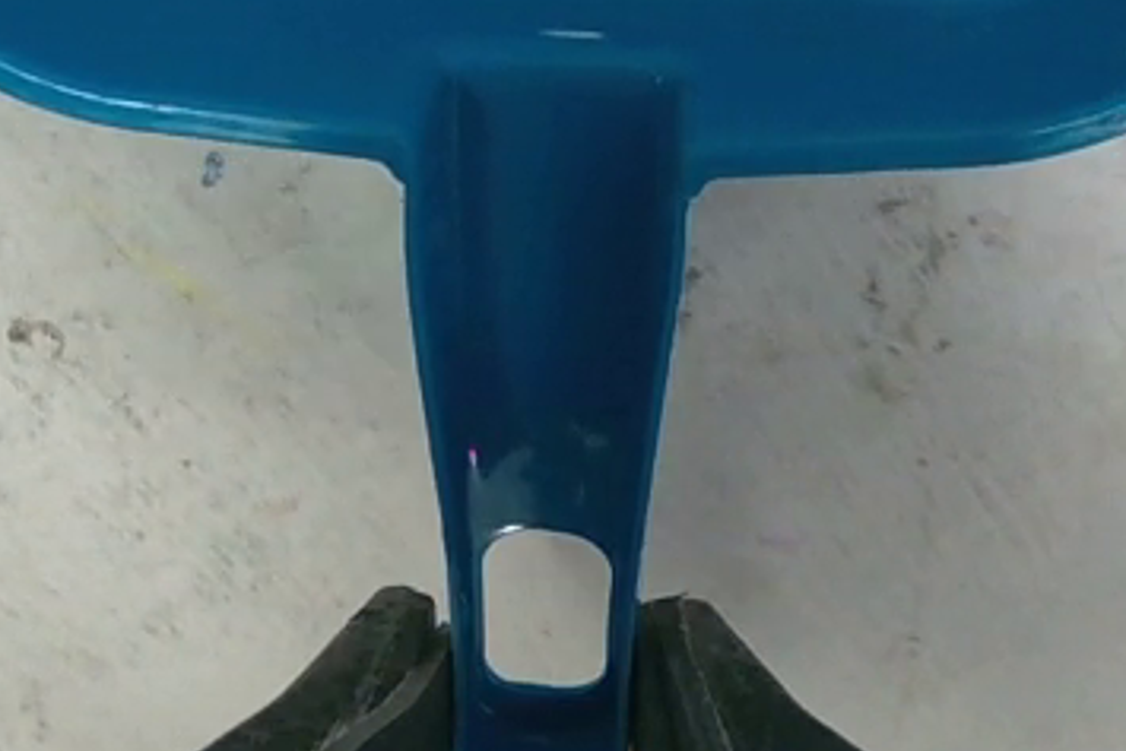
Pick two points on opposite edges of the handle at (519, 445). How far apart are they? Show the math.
Real size ~ 1.9 cm
Opposite edges: (432, 445), (654, 445)
Size in pixels = 654 - 432 = 222 px
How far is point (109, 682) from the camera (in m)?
0.196
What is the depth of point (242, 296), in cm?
15.6
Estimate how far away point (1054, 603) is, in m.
0.195
